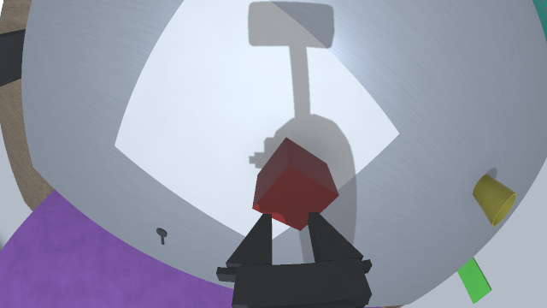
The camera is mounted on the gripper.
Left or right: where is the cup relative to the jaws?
Right
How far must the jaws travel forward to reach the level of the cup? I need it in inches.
1.0 in
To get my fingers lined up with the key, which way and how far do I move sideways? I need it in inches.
8.2 in left
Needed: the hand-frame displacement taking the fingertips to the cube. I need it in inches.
0.1 in right, then 0.7 in up, then 0.8 in forward
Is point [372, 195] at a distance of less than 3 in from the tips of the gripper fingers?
No
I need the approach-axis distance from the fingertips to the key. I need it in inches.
3.6 in
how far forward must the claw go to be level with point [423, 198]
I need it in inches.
3.0 in
